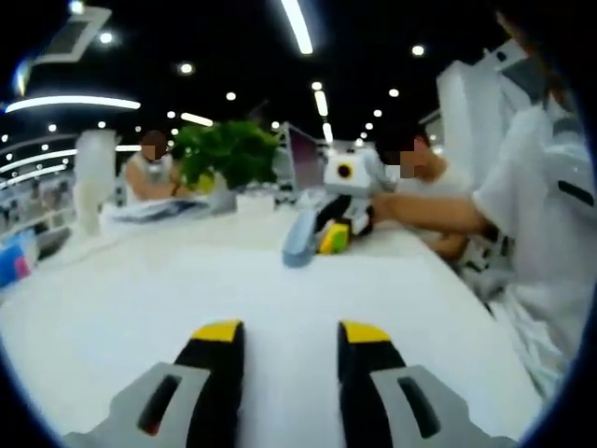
Input: Can you tell how far the surface at (342, 329) is from the camera in inches? Just the number.
Output: 4.0
Input: From the camera, how far is the surface at (376, 389) in inches? Just the number.
Output: 1.8
Input: How much distance separates the camera from the surface at (437, 141) in inches? Just the number.
Output: 138.0
Input: Depth of the surface at (360, 261) minus depth of the surface at (308, 343) in inches? Just the number.
Output: 4.6
Input: The surface at (338, 147) further away than the surface at (321, 83)?
Output: yes
